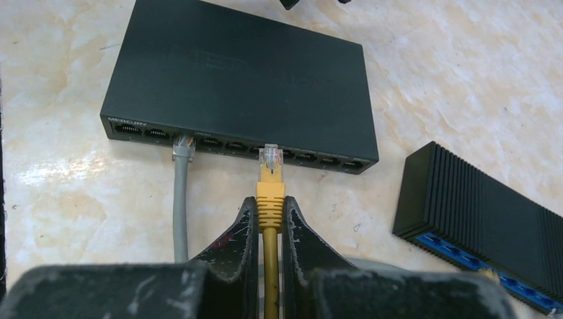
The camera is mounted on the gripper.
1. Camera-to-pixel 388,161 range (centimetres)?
23.0
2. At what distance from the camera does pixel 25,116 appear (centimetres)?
16.4
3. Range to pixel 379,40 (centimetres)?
28.9
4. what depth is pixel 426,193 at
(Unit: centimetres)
19.2
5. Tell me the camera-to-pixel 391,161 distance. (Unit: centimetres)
23.1
